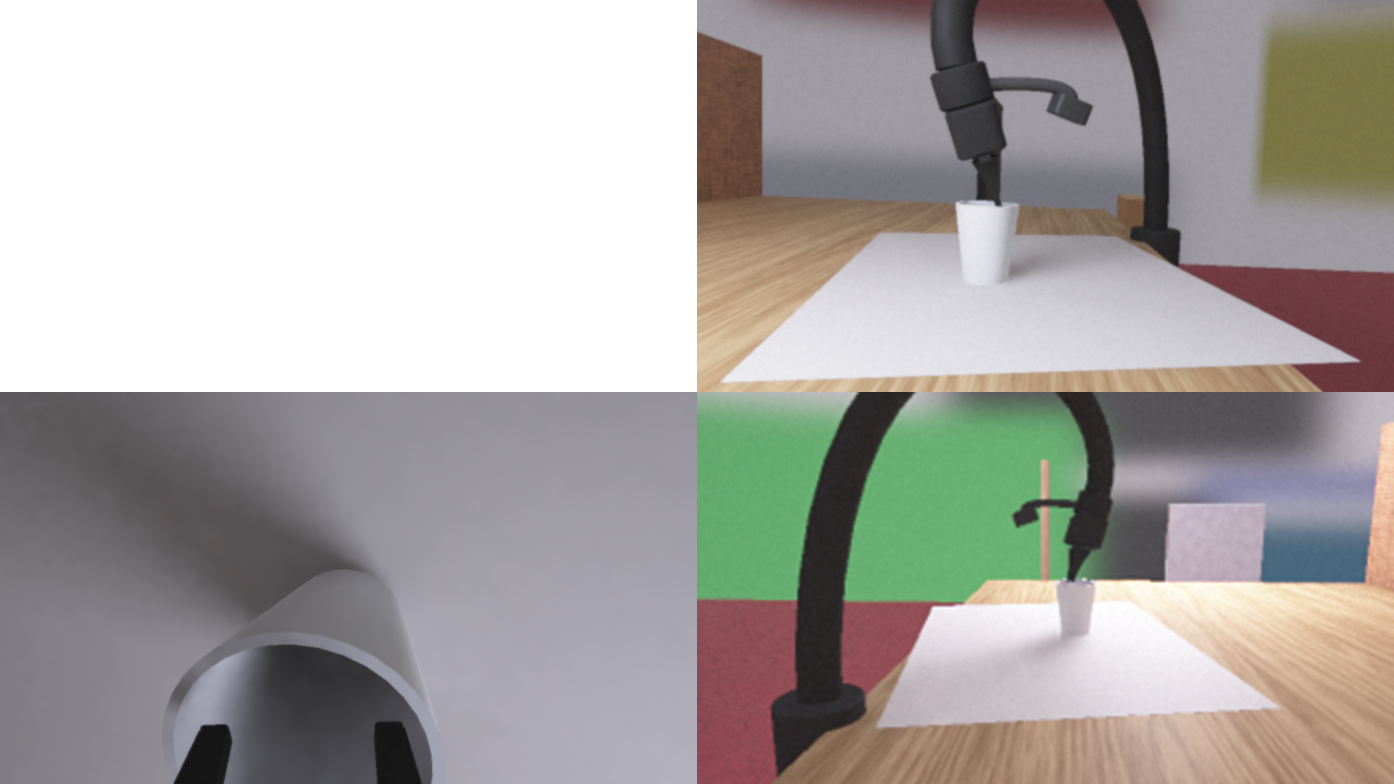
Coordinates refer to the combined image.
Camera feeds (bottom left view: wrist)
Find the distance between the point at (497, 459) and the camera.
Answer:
It's roughly 16.7 centimetres from the lens.
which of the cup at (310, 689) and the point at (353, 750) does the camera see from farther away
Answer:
That would be the cup at (310, 689).
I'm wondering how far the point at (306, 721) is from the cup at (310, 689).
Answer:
It comes to 1.7 centimetres.
